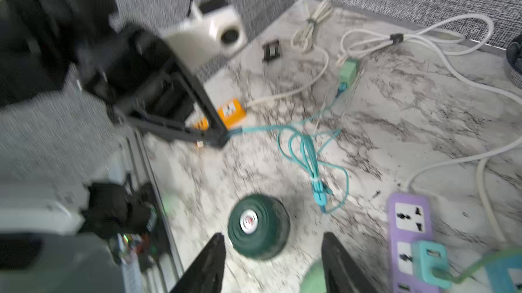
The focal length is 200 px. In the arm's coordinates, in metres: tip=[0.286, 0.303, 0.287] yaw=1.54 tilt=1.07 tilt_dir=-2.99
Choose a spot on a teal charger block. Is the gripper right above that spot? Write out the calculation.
Teal charger block: at (429, 252)
Where the gripper would land: (327, 265)
Gap right in the image ≈ 0.123 m
Gap up in the image ≈ 0.010 m
Image right, in the arm's axes = (cos(yaw), sin(yaw)) = (cos(1.54), sin(1.54)) = (0.031, 1.000)
Image up, in the arm's axes = (-sin(yaw), cos(yaw)) = (-1.000, 0.031)
Move = gap right * image right + gap up * image up = 0.123 * (0.031, 1.000) + 0.010 * (-1.000, 0.031) = (-0.006, 0.123) m
Target = tip + move = (0.286, 0.303) + (-0.006, 0.123) = (0.280, 0.426) m
Length of the move = sqrt((-0.006)^2 + 0.123^2) = 0.123 m
Lined up (within 0.02 m)? 0.123 >= 0.02, so no
